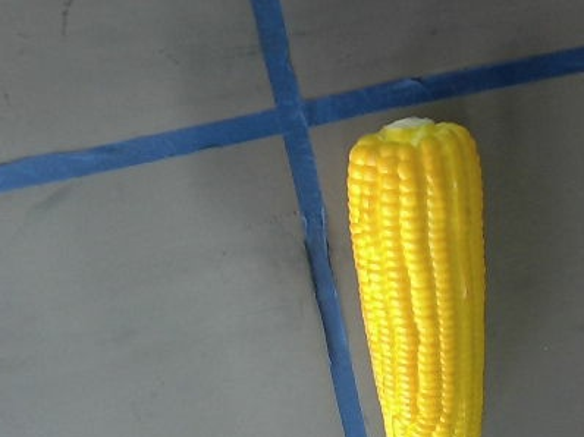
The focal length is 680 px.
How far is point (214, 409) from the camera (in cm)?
30.8
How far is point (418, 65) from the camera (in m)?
0.264
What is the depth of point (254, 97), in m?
0.260
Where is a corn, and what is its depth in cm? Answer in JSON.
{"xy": [414, 172], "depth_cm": 23.5}
